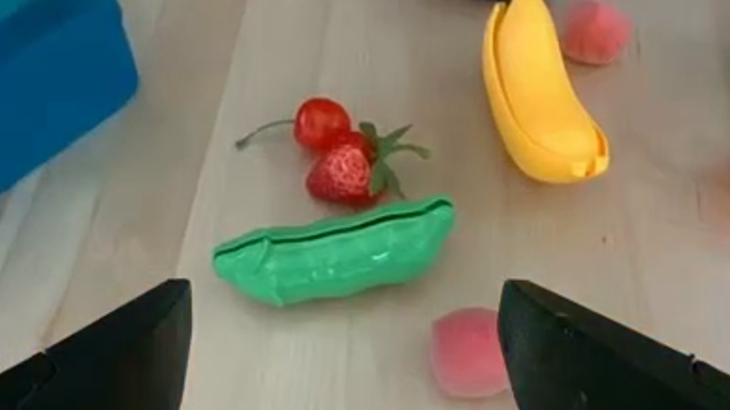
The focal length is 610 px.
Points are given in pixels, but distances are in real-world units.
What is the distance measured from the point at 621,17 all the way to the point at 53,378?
28.3 cm

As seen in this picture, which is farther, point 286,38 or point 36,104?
point 286,38

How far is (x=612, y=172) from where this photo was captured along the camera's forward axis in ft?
0.884

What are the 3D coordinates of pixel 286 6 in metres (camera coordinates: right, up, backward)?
(-0.043, 0.107, -0.325)

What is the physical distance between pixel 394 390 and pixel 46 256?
0.158m

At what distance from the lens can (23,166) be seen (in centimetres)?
27.3

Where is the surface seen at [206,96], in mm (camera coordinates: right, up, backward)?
(-79, 54, -296)

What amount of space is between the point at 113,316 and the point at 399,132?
6.93 inches

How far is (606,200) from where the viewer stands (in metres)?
0.263

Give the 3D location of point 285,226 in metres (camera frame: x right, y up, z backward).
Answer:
(-0.032, -0.008, -0.236)

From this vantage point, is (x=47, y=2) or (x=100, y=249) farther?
(x=47, y=2)

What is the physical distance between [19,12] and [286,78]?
171mm

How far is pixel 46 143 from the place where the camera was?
274 mm

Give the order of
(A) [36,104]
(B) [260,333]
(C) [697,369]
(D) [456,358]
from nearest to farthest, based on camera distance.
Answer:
(C) [697,369]
(D) [456,358]
(B) [260,333]
(A) [36,104]

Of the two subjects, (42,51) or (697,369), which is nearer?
(697,369)

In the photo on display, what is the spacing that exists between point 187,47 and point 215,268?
0.469 ft

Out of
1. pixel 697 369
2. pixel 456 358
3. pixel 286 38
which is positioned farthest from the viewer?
pixel 286 38

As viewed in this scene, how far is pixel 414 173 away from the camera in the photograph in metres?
0.270

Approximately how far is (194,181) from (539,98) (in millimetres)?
150

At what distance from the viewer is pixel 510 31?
0.264 m

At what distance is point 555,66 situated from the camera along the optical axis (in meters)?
0.258

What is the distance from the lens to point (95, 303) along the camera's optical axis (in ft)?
0.787

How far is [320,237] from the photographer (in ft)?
0.745
